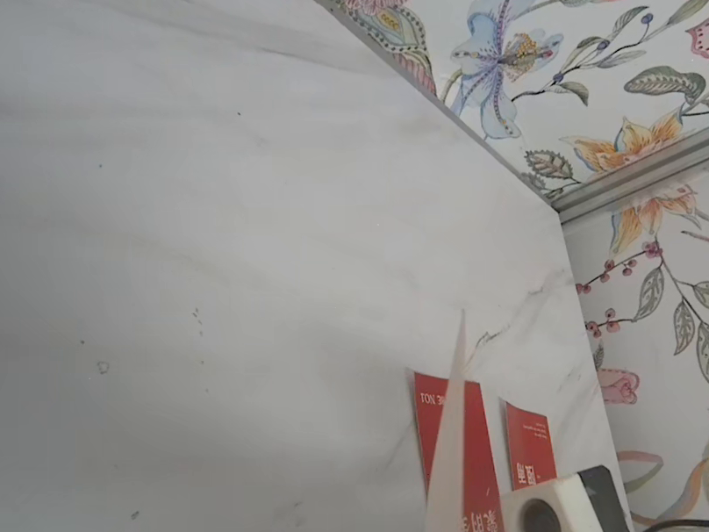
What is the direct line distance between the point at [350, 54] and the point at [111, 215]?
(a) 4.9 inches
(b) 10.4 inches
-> (b)
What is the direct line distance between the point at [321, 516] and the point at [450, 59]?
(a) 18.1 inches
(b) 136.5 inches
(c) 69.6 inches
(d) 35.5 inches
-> (a)
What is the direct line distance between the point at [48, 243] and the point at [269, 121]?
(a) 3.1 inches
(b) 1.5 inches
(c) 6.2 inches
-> (c)
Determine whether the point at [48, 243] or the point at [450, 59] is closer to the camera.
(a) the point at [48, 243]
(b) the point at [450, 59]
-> (a)
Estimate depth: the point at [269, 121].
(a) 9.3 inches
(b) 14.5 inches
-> (b)
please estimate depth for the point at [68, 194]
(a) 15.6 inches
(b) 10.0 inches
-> (b)
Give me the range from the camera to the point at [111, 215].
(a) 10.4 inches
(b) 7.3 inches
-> (a)
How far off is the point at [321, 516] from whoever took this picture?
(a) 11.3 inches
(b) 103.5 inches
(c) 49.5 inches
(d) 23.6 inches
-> (a)
